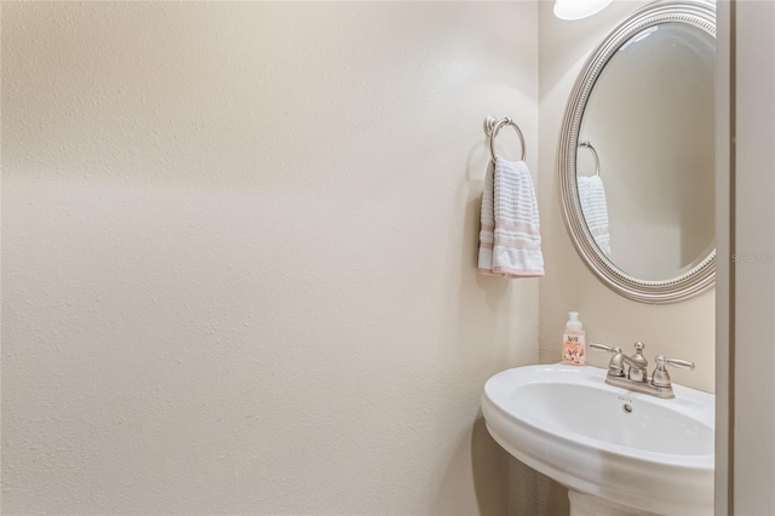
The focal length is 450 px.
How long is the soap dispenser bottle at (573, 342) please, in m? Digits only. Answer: 0.164
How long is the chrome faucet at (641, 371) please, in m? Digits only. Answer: 0.280
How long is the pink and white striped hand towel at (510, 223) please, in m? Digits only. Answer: 0.346
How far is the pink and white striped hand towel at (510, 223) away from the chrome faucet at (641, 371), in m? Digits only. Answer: 0.523
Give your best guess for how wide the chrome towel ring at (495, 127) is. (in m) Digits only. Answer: 0.161
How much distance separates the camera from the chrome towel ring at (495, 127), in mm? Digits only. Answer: 1401
